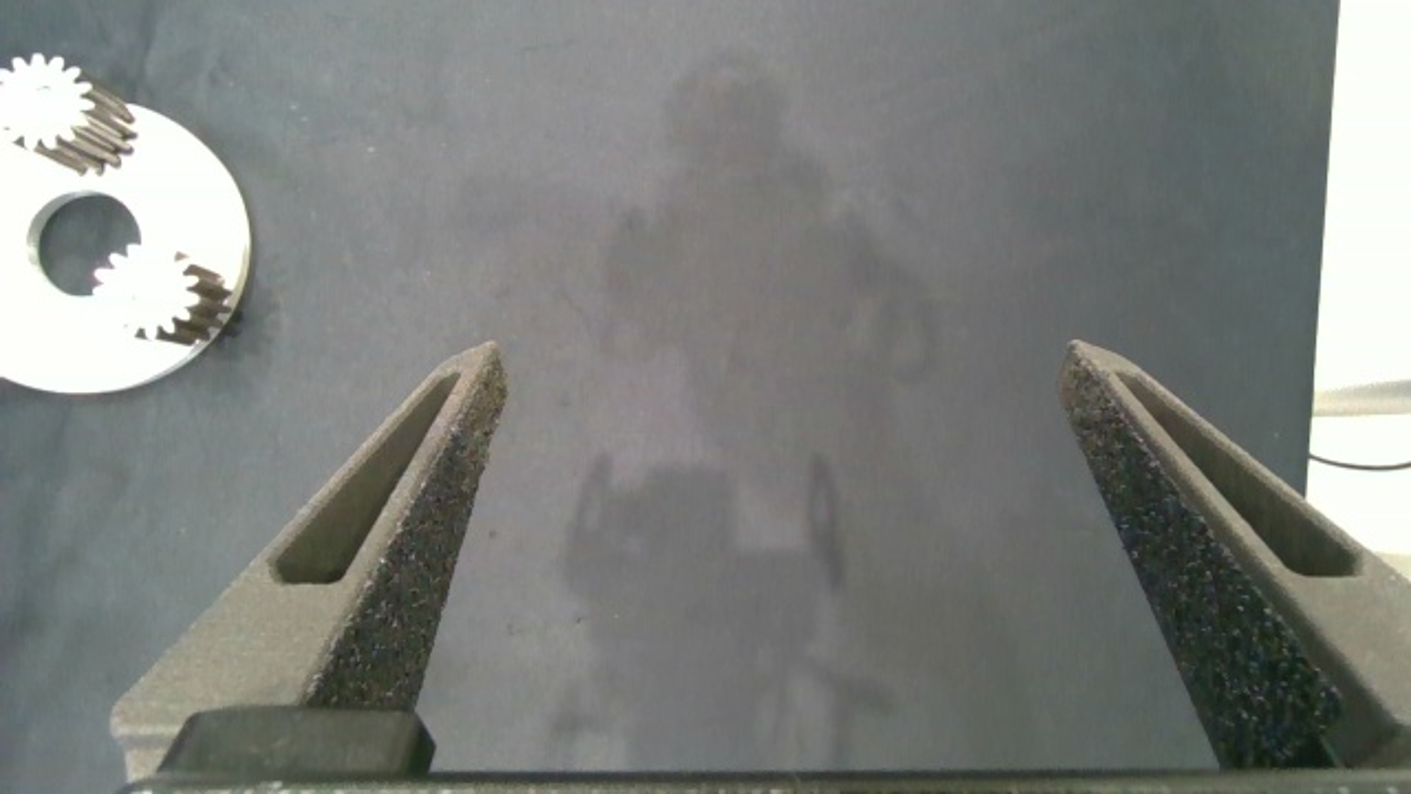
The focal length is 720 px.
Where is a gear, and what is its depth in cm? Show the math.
Pixel: (67, 120)
Endpoints: (46, 155), (82, 72)
Apparent size = √((82 - 46)² + (155 - 72)²) = 90 px
Physical size ≈ 3.9 cm
Depth = focal length · physical size / apparent size = 720 · 3.9 / 90 = 31.2 cm
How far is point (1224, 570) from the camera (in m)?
0.08
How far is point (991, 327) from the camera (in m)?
0.36
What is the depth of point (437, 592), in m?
0.10
